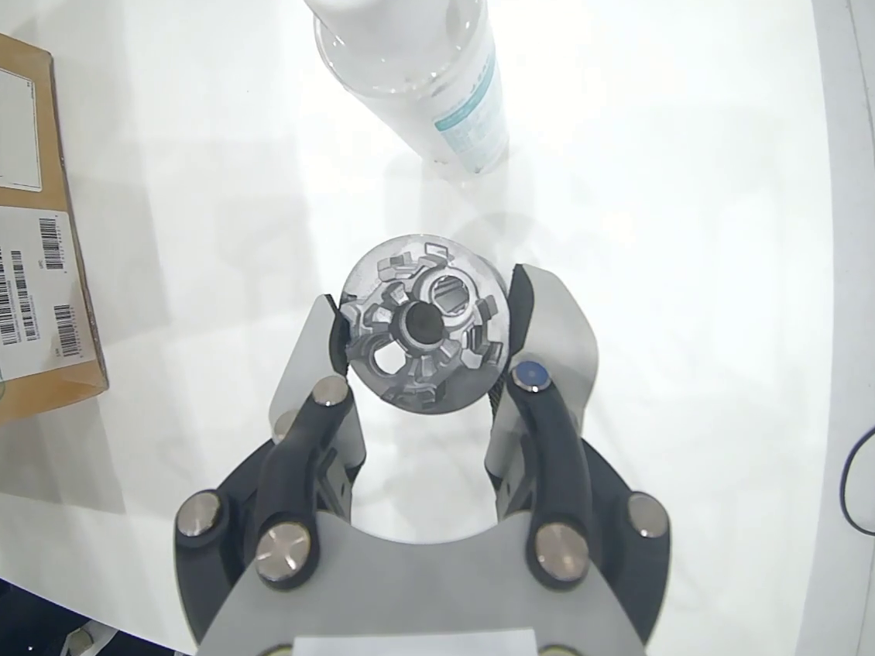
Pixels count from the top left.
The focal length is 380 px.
Question: will need to grip the metal disc @ 425,312, how wide is it
Answer: 4.6 centimetres

Question: checking depth order, the box @ 29,355 or the metal disc @ 425,312 nearer the camera?
Answer: The metal disc

Question: Measure the straight-line distance from the box @ 29,355 to the metal disc @ 425,312.
Answer: 25.6 centimetres

